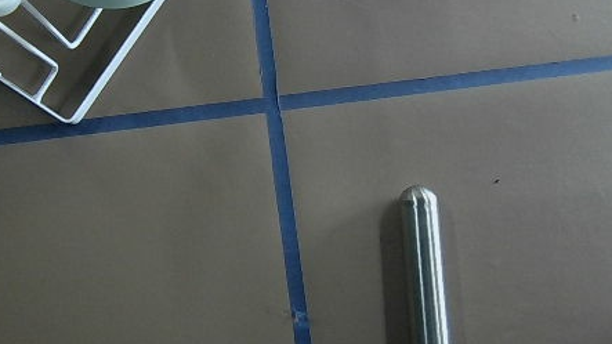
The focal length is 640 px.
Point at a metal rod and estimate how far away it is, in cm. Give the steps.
Position in the image: (427, 306)
Edges: (410, 324), (447, 321)
Size in the image = √((447 − 410)² + (324 − 321)²) = 37 px
Physical size ≈ 2.2 cm
Distance = focal length × physical size / size in the image = 640 × 2.2 / 37 = 38.1 cm
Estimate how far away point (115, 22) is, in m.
0.402
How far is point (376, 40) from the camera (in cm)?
41.3
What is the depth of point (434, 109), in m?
0.412
